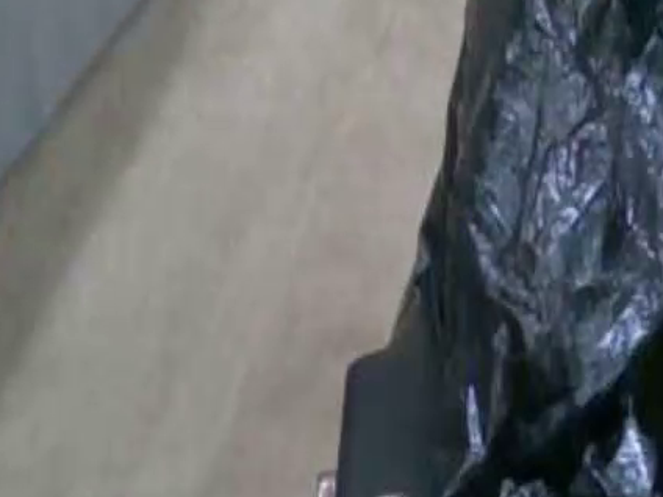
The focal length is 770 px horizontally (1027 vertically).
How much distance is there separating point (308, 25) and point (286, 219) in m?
0.15

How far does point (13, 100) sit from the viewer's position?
55.4 cm

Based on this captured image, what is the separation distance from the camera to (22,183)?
22.84 inches

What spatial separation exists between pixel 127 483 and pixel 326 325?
0.15m

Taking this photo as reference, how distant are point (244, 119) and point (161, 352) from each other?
0.537ft

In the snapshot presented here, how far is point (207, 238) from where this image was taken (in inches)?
22.11

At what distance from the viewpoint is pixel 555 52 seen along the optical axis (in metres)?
0.11

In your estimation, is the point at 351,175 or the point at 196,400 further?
the point at 351,175

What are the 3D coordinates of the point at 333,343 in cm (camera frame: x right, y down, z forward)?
(0.2, 4.9, 52.3)

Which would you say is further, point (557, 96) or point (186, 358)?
point (186, 358)

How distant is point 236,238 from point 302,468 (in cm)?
14.4

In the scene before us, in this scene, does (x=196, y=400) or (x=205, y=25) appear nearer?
(x=196, y=400)

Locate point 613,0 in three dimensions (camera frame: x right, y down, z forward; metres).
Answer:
(0.041, -0.027, 0.110)

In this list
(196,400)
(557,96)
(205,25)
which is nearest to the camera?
(557,96)

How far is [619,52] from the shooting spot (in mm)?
108

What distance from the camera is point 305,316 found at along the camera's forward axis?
0.53 meters

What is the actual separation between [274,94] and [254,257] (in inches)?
4.69

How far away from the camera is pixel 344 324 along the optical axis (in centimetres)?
52.9

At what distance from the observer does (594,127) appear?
10.4cm

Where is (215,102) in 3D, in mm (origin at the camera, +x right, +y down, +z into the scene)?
(-90, -85, 619)

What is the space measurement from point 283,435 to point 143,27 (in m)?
0.30

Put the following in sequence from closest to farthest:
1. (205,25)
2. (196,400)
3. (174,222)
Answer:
1. (196,400)
2. (174,222)
3. (205,25)

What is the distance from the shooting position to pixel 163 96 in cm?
62.1
